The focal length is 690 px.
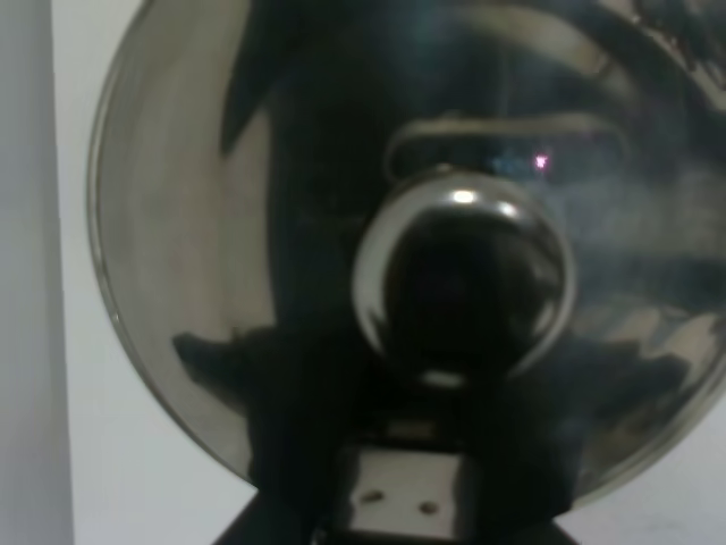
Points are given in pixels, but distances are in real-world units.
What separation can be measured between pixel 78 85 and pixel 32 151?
1.78 inches

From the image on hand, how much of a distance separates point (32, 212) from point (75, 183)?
3.8 centimetres

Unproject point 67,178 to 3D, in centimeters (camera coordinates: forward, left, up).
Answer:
(29.8, 12.9, 4.2)

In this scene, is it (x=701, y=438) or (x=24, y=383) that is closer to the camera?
(x=701, y=438)

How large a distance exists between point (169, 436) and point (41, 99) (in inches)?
6.17

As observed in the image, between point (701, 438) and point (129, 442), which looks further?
point (129, 442)

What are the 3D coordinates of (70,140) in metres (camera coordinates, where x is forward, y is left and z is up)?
(0.294, 0.126, 0.058)

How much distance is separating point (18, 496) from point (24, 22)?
0.230 metres

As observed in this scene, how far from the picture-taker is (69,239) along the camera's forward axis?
306mm

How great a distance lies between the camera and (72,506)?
13.96 inches

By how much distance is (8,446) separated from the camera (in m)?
0.345

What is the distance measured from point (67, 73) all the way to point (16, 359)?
0.466 feet

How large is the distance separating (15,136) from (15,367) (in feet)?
0.363

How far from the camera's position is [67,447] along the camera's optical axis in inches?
13.99

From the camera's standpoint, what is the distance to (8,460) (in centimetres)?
34.6

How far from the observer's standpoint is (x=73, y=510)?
0.347 m

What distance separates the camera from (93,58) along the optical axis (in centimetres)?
27.9

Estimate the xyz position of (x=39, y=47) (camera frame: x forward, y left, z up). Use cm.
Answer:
(29.8, 14.1, 9.9)

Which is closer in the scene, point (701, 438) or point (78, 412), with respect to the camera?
point (701, 438)

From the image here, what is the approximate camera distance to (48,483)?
0.358m

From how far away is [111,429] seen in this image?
32.0 centimetres
